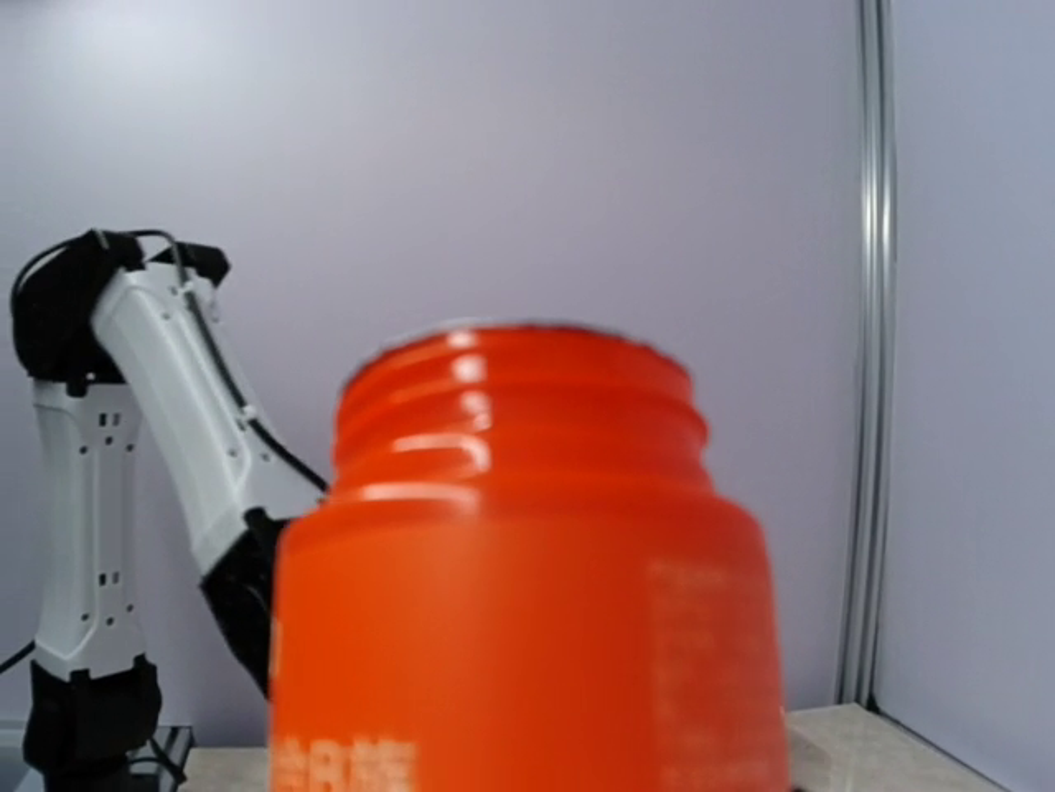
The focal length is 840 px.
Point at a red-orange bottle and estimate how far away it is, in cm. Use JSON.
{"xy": [525, 598], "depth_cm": 6.1}
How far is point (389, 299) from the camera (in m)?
0.80
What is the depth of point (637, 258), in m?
0.86
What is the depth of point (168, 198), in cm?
75.7
